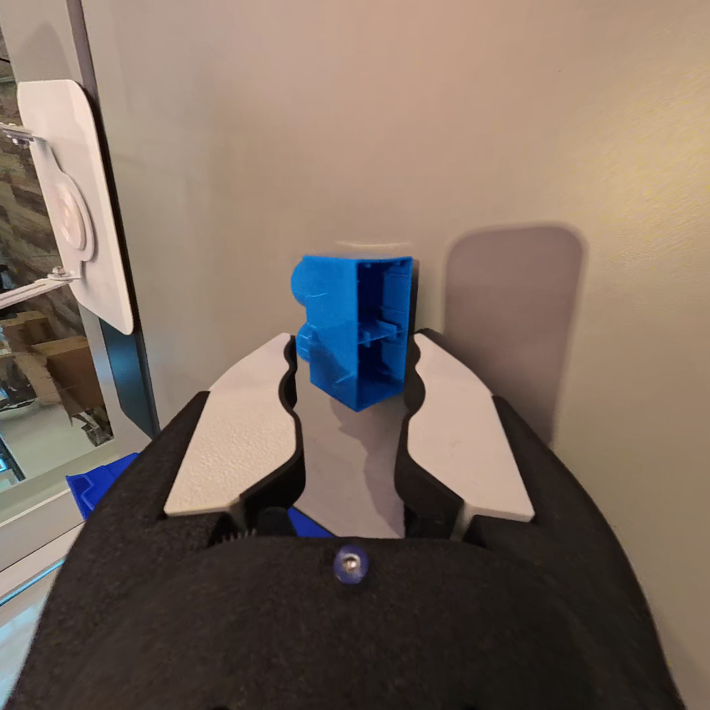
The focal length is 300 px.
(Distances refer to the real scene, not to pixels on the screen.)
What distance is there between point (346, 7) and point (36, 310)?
5.296 m

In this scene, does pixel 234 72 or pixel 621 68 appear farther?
pixel 234 72

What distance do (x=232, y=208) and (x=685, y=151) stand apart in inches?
8.10

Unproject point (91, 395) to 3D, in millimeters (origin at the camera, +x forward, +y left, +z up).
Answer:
(2724, 2409, -374)

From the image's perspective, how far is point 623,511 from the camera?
0.401 feet

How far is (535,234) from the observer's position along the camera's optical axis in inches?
4.32

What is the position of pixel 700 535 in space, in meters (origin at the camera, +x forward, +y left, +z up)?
(0.110, -0.128, -0.067)

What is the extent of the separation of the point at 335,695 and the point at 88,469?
3871 mm

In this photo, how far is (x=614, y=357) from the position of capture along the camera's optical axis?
10.8 cm

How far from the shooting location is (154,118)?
0.205 meters

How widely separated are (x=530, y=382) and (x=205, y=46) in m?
0.242

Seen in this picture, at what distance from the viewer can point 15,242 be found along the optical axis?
3226 millimetres

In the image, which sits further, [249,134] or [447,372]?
[249,134]

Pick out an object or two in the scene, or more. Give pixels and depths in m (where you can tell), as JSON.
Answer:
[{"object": "grey table", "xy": [384, 153], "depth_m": 0.130}, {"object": "white plate", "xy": [73, 200], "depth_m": 0.293}, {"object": "blue block", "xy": [347, 330], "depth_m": 0.121}, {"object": "blue bin", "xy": [92, 496]}]

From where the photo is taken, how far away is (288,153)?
0.156 meters

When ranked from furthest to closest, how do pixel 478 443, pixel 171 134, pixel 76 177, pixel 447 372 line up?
pixel 76 177, pixel 171 134, pixel 447 372, pixel 478 443

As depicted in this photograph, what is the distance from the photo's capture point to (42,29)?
0.247 m

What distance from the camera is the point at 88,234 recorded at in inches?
11.84
